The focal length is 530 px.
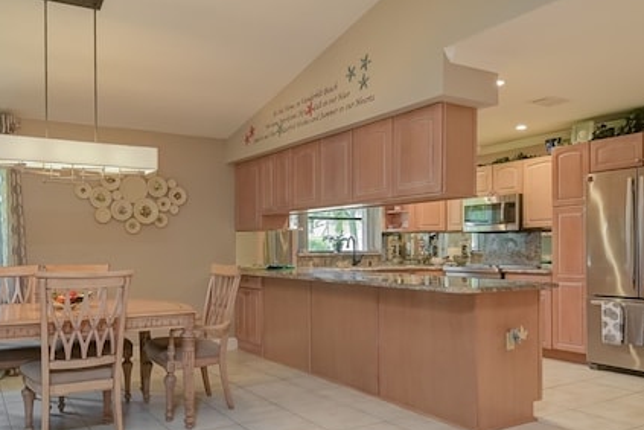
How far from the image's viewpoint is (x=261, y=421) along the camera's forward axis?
3463mm

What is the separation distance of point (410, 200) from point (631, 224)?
215cm

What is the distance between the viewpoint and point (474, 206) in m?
6.41

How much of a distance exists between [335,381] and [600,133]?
343cm

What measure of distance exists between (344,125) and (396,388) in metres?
2.16

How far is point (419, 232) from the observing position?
697 cm

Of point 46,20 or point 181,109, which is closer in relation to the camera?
point 46,20

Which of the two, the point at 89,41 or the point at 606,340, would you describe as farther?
the point at 606,340

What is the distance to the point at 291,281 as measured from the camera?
17.1 feet

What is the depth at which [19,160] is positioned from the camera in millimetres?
2993

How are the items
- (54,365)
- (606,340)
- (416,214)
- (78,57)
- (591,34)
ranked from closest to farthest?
(54,365), (591,34), (78,57), (606,340), (416,214)

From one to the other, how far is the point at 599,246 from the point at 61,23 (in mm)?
4943

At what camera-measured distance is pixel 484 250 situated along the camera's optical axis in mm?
6846

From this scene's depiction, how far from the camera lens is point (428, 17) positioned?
12.4 ft

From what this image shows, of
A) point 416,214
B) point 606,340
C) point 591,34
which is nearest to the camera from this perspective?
point 591,34

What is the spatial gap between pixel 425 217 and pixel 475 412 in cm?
361

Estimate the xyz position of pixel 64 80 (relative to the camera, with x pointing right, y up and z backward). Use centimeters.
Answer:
(-224, 117, -442)

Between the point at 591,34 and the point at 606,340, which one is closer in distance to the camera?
the point at 591,34

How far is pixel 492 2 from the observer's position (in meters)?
3.38

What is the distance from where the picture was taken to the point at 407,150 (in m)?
4.10

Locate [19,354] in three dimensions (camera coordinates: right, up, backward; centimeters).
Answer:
(-207, -95, -336)

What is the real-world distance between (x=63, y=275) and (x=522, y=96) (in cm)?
397

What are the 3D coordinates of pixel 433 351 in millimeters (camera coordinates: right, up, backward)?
(746, -933, -3660)
